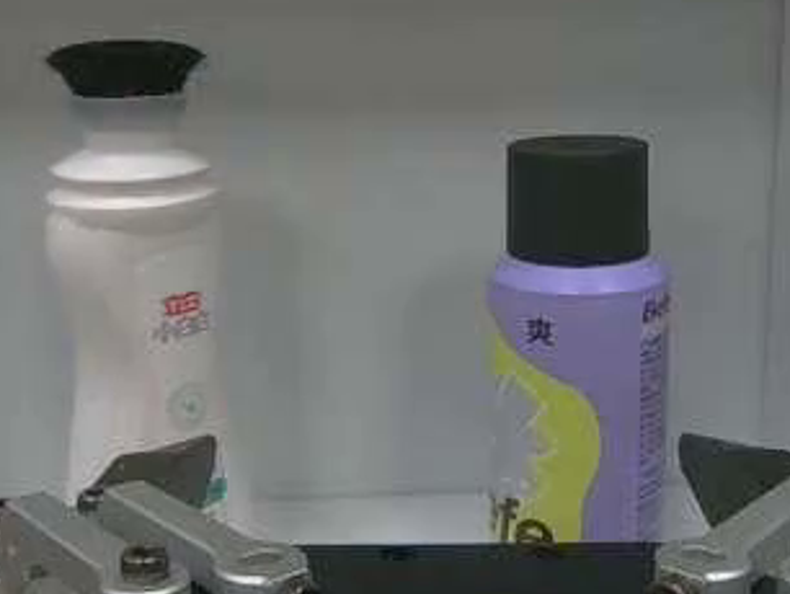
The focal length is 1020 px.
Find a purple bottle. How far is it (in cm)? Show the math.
Position in the image: (579, 287)
Opposite edges: (494, 339), (667, 339)
Size in pixels = 667 - 494 = 173 px
Physical size: about 4.1 cm
Depth = focal length * physical size / size in pixels = 1020 * 4.1 / 173 = 24.2 cm
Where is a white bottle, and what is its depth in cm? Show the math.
Position in the image: (130, 202)
Opposite edges: (60, 286), (215, 277)
Size in pixels = sqrt((215 - 60)^2 + (286 - 277)^2) = 155 px
Physical size: about 3.6 cm
Depth = focal length * physical size / size in pixels = 1020 * 3.6 / 155 = 23.7 cm
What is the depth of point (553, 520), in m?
0.25
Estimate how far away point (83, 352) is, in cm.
24.8
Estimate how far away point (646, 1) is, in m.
0.30
